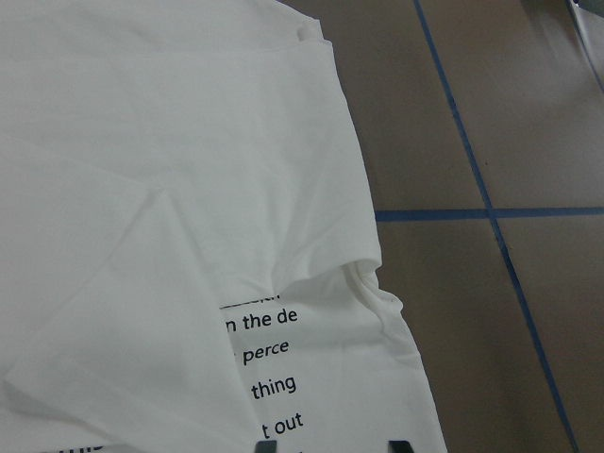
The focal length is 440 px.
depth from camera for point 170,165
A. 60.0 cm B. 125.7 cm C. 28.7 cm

C.

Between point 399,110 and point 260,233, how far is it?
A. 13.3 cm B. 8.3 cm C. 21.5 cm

C.

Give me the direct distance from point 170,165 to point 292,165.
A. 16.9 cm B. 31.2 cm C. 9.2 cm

C.

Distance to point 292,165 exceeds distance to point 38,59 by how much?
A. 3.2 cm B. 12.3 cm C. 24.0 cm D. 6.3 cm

D.

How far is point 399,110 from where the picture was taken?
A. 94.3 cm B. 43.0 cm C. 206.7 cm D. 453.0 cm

B.

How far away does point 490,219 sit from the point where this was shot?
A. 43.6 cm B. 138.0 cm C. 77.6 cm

A.

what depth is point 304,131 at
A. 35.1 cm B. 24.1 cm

A.

